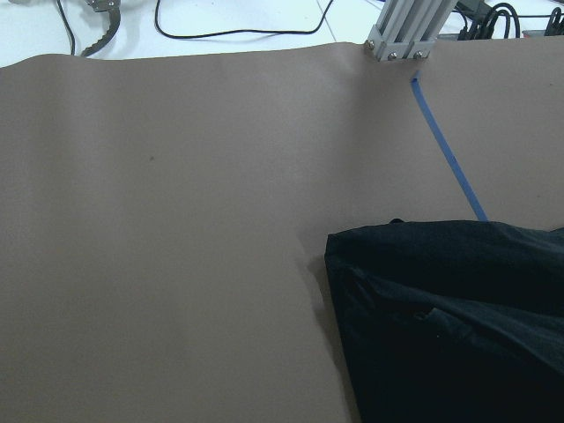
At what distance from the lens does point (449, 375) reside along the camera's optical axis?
28.2 cm

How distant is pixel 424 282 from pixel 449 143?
17.0 cm

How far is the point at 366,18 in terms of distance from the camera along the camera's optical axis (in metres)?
0.65

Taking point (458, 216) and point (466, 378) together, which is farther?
point (458, 216)

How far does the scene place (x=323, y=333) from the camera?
303 millimetres

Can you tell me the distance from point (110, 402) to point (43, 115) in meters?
0.24

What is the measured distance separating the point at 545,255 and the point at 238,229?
0.24 meters

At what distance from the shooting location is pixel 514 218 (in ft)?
1.25

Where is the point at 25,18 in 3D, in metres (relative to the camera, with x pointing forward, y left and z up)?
(0.530, 0.334, 0.254)

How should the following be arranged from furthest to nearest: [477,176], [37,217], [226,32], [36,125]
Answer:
[226,32], [477,176], [36,125], [37,217]

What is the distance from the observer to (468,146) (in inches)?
16.26

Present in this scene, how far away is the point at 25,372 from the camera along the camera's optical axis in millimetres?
259

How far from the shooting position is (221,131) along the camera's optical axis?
372 mm

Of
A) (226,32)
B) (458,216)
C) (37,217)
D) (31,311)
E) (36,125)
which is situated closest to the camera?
(31,311)

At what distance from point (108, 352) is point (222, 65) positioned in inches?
11.09

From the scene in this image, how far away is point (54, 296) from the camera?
282 mm

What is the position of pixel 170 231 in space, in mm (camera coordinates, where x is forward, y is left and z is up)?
(320, 87, -14)

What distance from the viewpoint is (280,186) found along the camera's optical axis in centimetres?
35.6

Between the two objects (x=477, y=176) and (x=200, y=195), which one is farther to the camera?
(x=477, y=176)

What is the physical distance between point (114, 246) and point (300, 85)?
0.24 m

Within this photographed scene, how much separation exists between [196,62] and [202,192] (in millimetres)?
148

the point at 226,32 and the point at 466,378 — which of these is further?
the point at 226,32

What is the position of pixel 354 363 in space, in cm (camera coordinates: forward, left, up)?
(29.0, -5.1, -10.6)
